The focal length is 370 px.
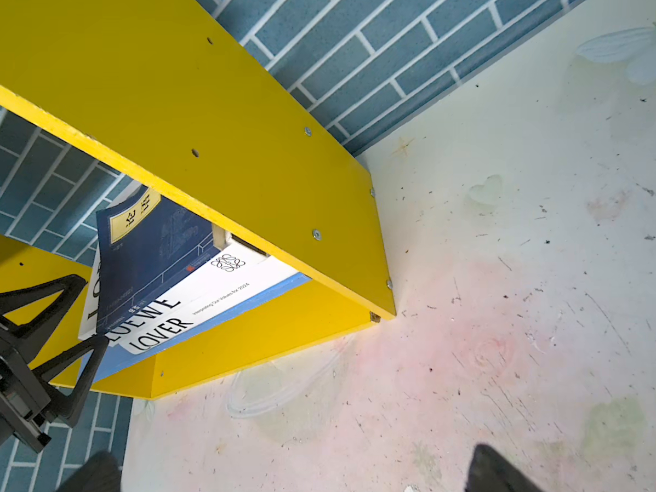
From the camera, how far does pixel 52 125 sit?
7.05 inches

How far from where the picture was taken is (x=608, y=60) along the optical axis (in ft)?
1.293

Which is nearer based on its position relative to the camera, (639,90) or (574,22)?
(639,90)

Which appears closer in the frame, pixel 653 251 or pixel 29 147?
pixel 653 251

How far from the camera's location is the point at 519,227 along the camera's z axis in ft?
1.256

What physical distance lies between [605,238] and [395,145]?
0.853ft

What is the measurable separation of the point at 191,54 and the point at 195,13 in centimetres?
5.6

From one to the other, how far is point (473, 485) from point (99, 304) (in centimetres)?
40.7

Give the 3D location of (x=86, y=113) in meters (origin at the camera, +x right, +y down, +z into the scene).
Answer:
(-0.134, -0.068, 0.191)

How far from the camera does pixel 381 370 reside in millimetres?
411

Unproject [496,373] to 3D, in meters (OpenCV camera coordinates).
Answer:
(0.146, 0.107, 0.346)

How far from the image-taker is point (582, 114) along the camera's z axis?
1.275 feet

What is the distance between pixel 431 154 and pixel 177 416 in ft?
1.812

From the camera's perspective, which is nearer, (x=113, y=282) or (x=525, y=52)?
(x=113, y=282)

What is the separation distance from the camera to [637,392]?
0.289 meters

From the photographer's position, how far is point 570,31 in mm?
430

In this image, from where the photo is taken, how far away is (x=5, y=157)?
0.512 meters

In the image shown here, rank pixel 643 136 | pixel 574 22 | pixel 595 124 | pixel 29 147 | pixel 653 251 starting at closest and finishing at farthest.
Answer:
pixel 653 251 → pixel 643 136 → pixel 595 124 → pixel 574 22 → pixel 29 147

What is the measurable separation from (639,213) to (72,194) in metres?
0.737

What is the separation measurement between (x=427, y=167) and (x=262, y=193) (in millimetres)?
252

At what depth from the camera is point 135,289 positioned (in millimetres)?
336

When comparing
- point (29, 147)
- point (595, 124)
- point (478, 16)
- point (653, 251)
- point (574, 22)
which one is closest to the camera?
point (653, 251)

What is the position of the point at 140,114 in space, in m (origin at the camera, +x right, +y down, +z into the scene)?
(-0.119, -0.077, 0.222)
